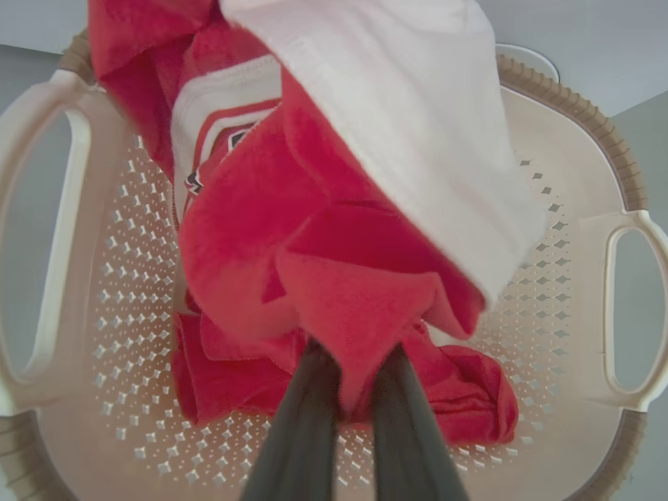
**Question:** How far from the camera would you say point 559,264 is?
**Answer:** approx. 0.197 m

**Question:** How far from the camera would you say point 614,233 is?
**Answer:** approx. 0.169 m

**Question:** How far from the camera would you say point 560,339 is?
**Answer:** approx. 0.189 m

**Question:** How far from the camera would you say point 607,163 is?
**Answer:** approx. 0.166 m

